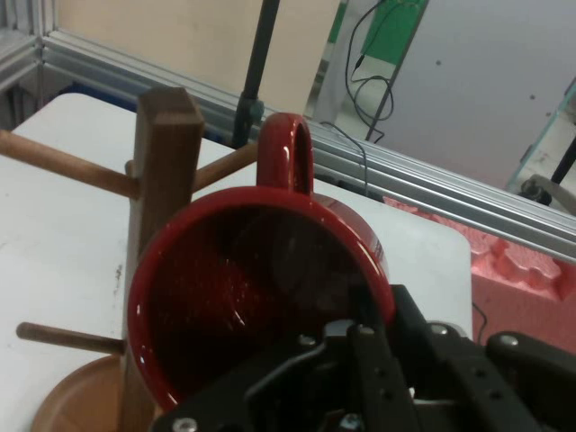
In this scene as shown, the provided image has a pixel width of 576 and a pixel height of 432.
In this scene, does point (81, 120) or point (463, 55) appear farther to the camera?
point (463, 55)

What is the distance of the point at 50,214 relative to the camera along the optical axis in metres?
0.59

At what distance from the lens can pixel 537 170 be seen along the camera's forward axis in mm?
2122

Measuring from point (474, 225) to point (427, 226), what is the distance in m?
0.24

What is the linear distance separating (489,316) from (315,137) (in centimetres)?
55.2

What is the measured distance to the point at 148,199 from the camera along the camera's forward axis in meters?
0.24

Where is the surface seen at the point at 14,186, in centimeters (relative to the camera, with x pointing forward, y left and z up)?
(60.4, 30.1, 3.2)

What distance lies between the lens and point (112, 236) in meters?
0.59

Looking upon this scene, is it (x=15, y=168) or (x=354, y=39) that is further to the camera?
(x=354, y=39)

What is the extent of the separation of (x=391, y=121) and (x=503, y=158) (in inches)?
9.12

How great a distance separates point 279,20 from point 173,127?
0.75 metres

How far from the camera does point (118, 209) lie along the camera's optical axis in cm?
61.9

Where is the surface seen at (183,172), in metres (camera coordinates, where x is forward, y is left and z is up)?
(0.237, 0.046, 0.019)

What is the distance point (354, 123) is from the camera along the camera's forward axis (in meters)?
2.15

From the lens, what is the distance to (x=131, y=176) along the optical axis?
9.56 inches

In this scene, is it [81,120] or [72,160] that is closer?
[72,160]

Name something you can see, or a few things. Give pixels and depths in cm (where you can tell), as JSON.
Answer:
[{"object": "wooden post", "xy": [163, 172], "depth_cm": 23.4}, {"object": "red mug", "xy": [244, 288]}]

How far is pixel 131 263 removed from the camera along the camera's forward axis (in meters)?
0.28
